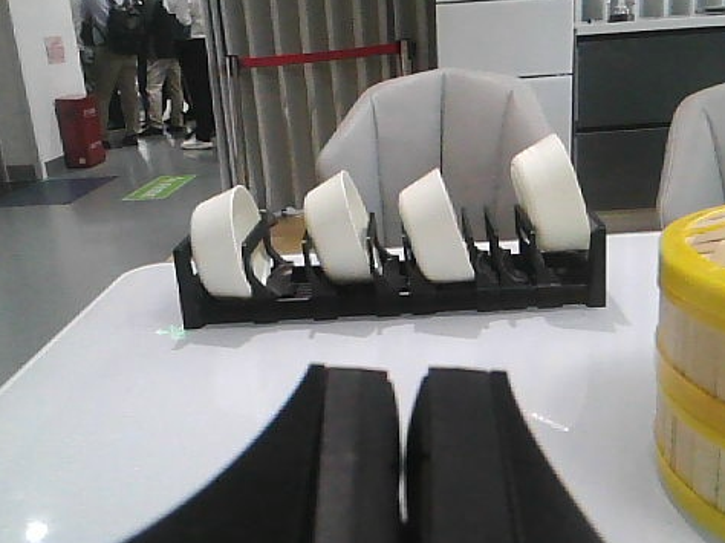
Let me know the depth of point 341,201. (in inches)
28.1in

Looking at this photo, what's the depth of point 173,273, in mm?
899mm

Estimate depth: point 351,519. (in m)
0.088m

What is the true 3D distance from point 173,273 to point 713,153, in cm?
74.1cm

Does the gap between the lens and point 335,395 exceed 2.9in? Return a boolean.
True

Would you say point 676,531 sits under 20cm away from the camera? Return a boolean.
False

